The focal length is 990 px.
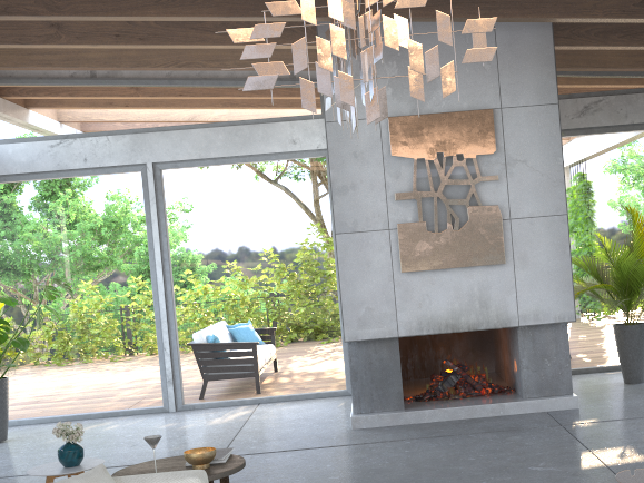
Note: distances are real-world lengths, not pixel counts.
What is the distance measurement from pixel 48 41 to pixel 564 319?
5.24 m

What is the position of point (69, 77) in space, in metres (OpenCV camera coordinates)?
(-2.68, -1.74, 10.92)

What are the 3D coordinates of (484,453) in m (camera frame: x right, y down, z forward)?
(1.18, 1.54, 7.04)

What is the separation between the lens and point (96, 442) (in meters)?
9.25

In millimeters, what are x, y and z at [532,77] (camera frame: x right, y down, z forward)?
(1830, -1429, 8526)

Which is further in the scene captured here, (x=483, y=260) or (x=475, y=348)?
(x=475, y=348)

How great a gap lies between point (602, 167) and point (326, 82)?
8.13 m

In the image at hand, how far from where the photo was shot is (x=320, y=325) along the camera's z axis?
10742mm

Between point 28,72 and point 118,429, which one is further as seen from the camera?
point 28,72

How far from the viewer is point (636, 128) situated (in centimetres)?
1056

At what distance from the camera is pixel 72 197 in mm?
10891

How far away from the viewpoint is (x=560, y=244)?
335 inches

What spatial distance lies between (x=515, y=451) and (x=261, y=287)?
441 cm

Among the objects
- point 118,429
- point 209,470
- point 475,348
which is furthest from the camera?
point 475,348

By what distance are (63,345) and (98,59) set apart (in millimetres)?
3056

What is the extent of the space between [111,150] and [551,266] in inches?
195

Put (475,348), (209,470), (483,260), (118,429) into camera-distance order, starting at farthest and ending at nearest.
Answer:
(475,348), (118,429), (483,260), (209,470)

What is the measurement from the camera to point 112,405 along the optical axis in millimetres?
10847

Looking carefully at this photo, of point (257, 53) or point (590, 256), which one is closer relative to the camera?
point (257, 53)

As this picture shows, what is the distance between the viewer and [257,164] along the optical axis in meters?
10.8

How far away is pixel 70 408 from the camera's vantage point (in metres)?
10.9

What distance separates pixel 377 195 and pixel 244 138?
103 inches

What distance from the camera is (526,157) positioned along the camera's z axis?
8.52 metres
